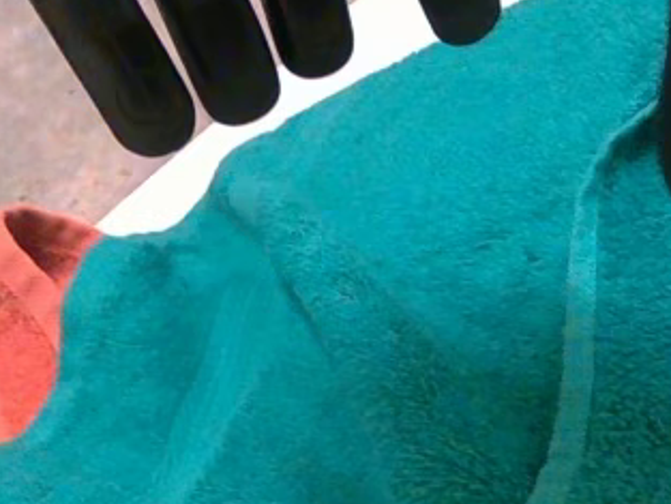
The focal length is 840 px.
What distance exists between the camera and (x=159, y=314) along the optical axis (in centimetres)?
34.9

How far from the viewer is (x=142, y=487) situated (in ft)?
0.90

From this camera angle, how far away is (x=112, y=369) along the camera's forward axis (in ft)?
1.08

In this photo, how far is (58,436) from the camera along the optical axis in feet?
1.01

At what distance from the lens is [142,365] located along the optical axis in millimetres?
330

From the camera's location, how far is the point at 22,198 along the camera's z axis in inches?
25.76

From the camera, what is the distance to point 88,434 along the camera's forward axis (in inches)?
12.06

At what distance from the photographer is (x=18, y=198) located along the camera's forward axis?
65.3cm
